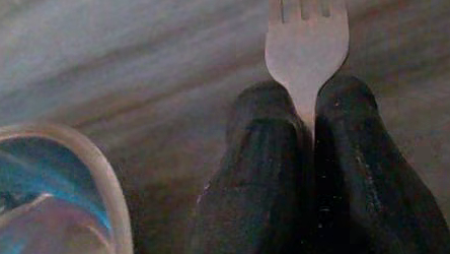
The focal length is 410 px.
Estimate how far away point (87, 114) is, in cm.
15.1
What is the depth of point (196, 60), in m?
0.140
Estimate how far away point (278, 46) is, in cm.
11.9
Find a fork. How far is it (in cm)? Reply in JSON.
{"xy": [305, 50], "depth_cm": 11.4}
